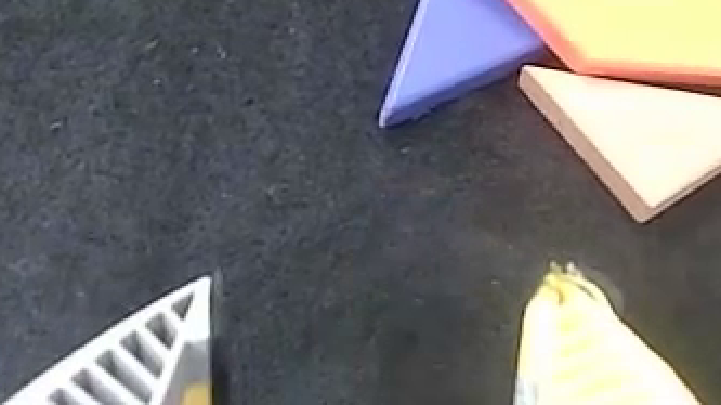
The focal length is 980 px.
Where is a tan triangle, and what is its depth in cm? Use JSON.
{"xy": [654, 144], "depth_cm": 17.4}
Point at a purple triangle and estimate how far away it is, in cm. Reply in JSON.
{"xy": [468, 37], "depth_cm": 18.4}
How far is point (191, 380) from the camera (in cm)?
11.5
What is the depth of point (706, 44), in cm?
17.7
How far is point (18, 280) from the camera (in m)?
0.179
